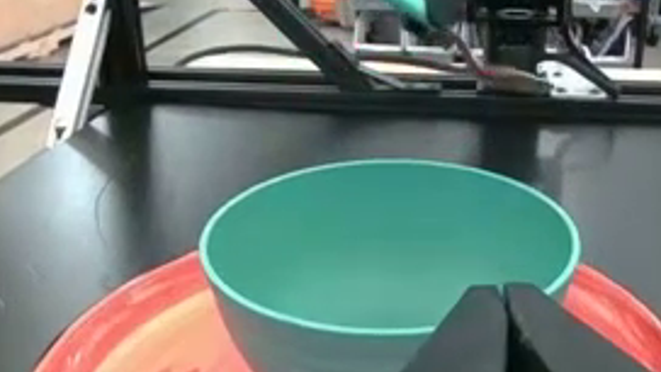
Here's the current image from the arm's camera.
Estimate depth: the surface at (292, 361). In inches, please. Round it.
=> 11
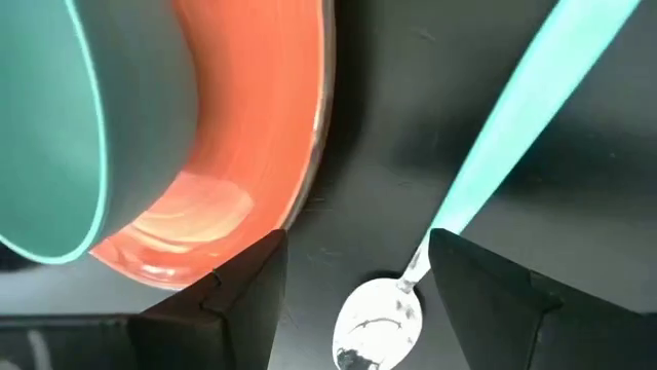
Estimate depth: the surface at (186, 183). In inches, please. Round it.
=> 8
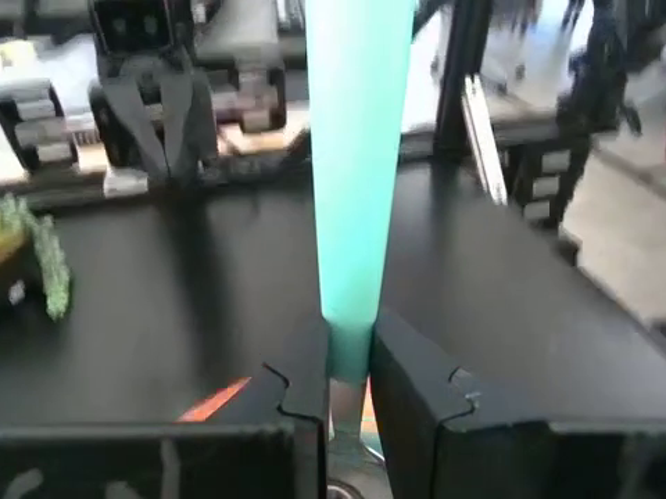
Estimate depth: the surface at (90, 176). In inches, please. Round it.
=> 21
